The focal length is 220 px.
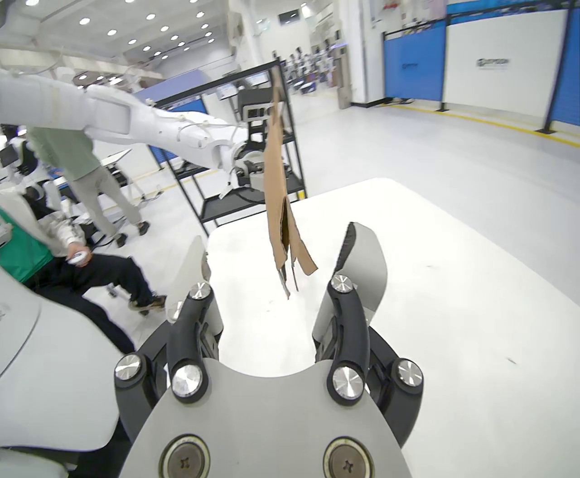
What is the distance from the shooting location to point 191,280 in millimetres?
97

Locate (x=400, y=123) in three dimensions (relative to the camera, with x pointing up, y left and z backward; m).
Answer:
(1.704, -1.906, -2.977)

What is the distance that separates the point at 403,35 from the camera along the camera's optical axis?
3.009 m

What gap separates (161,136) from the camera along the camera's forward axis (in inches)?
17.16

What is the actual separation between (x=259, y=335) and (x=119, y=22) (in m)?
6.597

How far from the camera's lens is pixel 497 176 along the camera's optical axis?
5.069 ft

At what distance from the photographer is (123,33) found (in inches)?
170.63

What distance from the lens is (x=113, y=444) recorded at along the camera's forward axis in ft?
1.106

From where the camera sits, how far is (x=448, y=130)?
94.19 inches

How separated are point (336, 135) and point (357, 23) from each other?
6.227 feet

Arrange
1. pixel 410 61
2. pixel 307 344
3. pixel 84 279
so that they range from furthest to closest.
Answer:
pixel 410 61 → pixel 84 279 → pixel 307 344

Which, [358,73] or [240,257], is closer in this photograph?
[240,257]

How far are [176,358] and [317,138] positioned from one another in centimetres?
391.1

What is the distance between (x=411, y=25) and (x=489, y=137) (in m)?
2.530

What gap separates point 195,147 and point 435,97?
4.144m

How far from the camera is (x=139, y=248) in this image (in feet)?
7.741

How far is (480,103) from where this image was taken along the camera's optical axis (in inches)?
94.17

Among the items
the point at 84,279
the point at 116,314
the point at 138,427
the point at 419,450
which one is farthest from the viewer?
the point at 116,314

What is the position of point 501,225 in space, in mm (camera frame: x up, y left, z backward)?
(100, -1452, -1220)

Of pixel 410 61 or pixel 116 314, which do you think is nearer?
pixel 116 314

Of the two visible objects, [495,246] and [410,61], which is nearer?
[495,246]

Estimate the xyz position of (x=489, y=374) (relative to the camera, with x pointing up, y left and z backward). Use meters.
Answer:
(-0.166, -0.276, -0.243)

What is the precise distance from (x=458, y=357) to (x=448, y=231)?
0.269 meters
